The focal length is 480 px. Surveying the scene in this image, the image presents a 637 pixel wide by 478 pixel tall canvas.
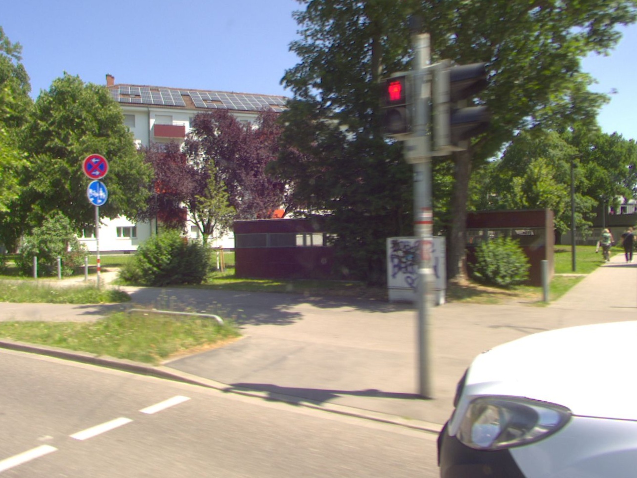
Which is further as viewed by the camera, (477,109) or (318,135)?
(318,135)

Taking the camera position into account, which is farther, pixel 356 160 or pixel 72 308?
pixel 356 160

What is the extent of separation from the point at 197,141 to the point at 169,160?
238 cm

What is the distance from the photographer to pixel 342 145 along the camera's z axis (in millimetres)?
12260

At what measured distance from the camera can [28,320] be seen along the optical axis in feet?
28.8

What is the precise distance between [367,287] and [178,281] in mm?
6068

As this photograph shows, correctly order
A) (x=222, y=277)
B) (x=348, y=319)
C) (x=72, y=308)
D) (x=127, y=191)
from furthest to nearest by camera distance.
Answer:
1. (x=127, y=191)
2. (x=222, y=277)
3. (x=72, y=308)
4. (x=348, y=319)

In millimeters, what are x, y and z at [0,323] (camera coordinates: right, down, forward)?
(-5831, 1488, 8391)

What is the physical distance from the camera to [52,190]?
22366mm

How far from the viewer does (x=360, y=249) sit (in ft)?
41.3

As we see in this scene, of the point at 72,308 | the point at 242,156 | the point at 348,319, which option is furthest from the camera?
the point at 242,156

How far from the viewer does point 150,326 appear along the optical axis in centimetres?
724

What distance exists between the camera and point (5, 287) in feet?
40.7

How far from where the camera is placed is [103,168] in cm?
1160

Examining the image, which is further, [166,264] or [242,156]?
[242,156]

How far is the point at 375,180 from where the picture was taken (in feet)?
39.3

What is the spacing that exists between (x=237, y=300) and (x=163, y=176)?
20255mm

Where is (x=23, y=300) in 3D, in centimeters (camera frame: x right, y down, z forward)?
(-735, 149, 1144)

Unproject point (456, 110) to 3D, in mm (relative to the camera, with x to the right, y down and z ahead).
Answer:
(1223, -1102, 4450)

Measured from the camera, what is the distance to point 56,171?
2302 centimetres

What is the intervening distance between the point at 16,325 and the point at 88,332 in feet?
7.71

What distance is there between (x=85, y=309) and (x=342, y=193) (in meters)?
6.35

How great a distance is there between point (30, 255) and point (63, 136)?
670 centimetres
